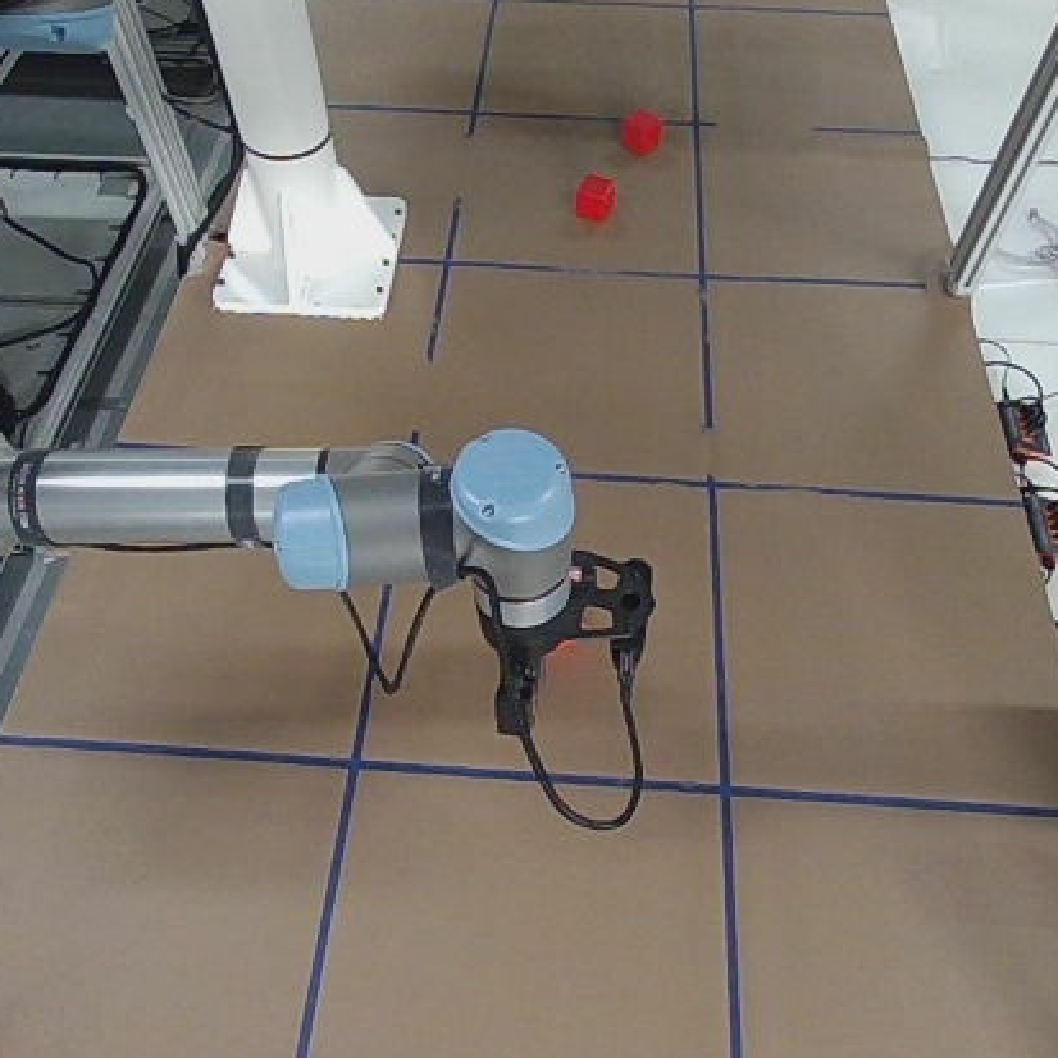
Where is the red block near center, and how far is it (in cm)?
(595, 195), 151.8 cm
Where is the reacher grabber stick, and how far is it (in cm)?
(1054, 252), 164.5 cm
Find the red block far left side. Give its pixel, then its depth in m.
(641, 129), 1.620 m
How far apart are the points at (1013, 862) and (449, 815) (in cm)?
58.0
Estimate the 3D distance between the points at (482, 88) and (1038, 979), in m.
1.608
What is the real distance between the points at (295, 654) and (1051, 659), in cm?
87.6
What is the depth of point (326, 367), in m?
1.355
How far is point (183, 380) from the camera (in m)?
1.342
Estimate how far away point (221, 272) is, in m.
1.455
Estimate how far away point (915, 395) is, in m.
1.330
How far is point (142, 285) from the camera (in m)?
2.626
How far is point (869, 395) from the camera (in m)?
1.329
